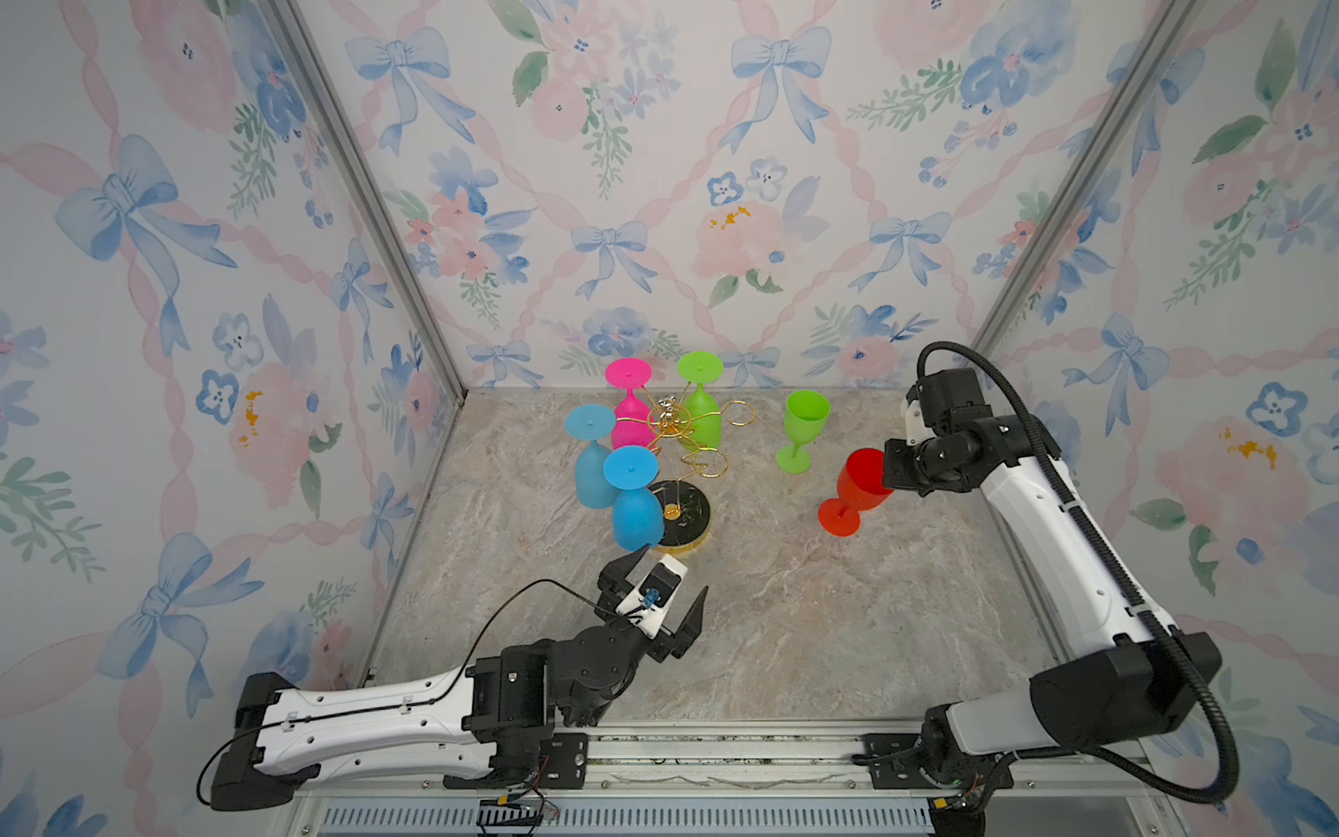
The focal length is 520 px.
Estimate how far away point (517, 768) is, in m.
0.634
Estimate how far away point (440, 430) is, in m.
1.208
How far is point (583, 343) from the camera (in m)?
1.166
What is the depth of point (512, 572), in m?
0.947
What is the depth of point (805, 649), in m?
0.863
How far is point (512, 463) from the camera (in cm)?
110.5
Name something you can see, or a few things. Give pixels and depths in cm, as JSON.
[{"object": "teal blue wine glass", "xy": [592, 423], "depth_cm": 77.3}, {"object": "pink wine glass", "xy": [634, 425], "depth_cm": 77.2}]
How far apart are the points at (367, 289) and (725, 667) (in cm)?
89.9
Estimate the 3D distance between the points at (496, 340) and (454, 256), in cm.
20.7
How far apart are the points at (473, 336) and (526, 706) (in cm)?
86.6
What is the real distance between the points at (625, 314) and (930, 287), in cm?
62.8
